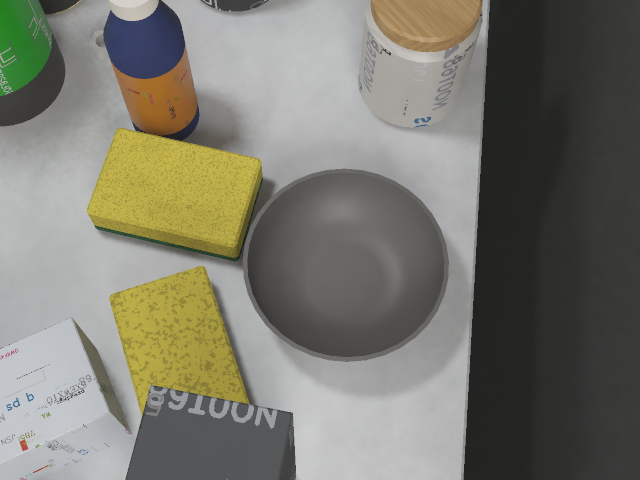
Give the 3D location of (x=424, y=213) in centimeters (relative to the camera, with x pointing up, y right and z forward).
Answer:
(1.8, 7.0, 61.4)

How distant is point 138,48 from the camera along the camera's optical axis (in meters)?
0.565

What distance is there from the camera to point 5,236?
0.643 meters

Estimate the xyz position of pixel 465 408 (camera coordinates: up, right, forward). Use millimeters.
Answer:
(-111, 96, 603)

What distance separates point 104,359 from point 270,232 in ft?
0.458

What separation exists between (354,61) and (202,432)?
385 mm

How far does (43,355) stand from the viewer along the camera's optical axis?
534 millimetres

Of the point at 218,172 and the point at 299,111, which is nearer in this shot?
the point at 218,172

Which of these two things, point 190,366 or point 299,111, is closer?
point 190,366

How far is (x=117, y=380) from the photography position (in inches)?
23.83

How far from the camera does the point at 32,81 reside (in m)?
0.646

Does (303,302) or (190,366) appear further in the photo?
(303,302)

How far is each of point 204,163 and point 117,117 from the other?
0.092 meters

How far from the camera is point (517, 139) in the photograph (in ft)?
3.092

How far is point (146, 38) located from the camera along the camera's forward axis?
561 mm

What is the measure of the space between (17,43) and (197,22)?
0.507ft

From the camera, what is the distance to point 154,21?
55.8 centimetres
